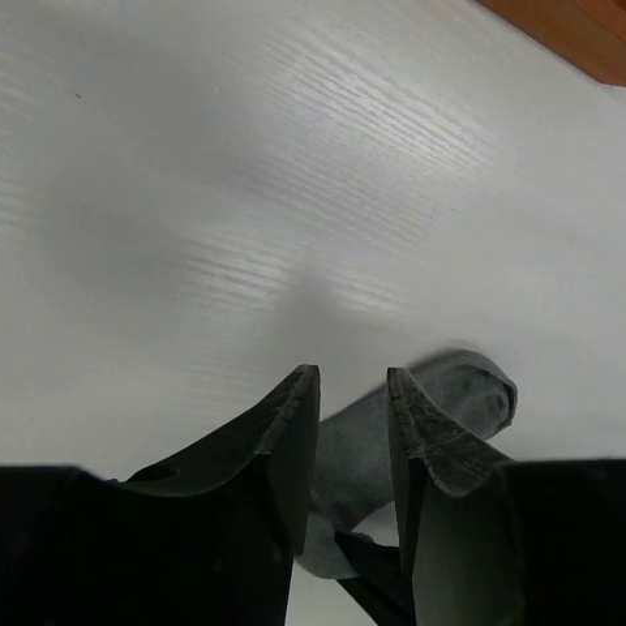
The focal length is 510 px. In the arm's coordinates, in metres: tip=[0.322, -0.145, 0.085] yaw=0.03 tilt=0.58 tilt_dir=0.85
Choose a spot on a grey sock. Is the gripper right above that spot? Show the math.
Grey sock: at (464, 384)
Spot straight below the gripper: (281, 283)
Error right in the picture ≈ 0.093 m
Error up in the picture ≈ -0.073 m
Picture right, in the arm's axes = (cos(yaw), sin(yaw)) = (cos(0.03), sin(0.03)) = (1.000, 0.030)
Picture up, in the arm's axes = (-sin(yaw), cos(yaw)) = (-0.030, 1.000)
Move = error right × picture right + error up × picture up = 0.093 × (1.000, 0.030) + (-0.073) × (-0.030, 1.000) = (0.095, -0.070) m
Target = tip + move = (0.322, -0.145) + (0.095, -0.070) = (0.417, -0.215) m
Length of the move = √(0.095² + (-0.070)²) = 0.118 m
Lined up (within 0.02 m)? 0.118 ≥ 0.02, so no
